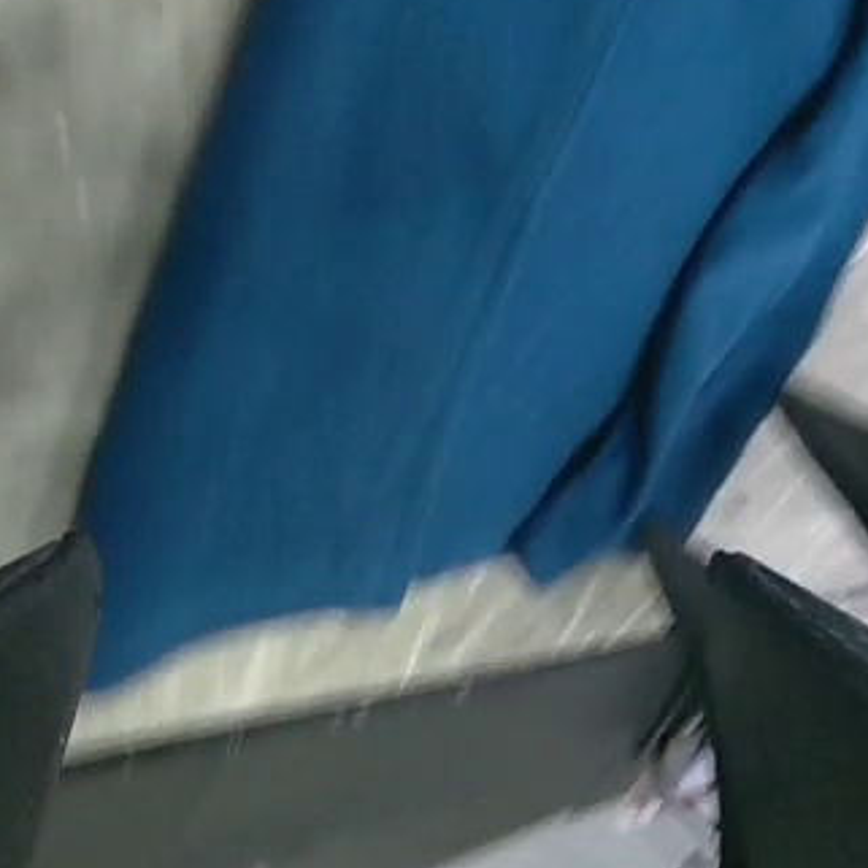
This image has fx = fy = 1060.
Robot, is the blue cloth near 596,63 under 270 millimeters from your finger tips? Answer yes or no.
Yes.

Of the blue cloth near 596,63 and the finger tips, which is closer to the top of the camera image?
The blue cloth near 596,63.

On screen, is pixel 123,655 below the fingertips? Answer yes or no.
Yes.

